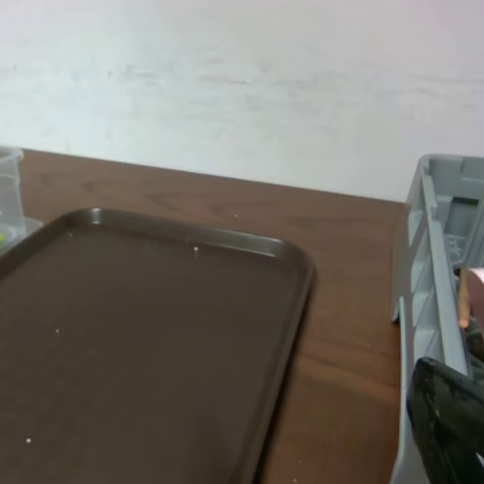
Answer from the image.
1. How far apart are the jaw tips and the brown serving tray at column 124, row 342?
That's about 26.3 centimeters.
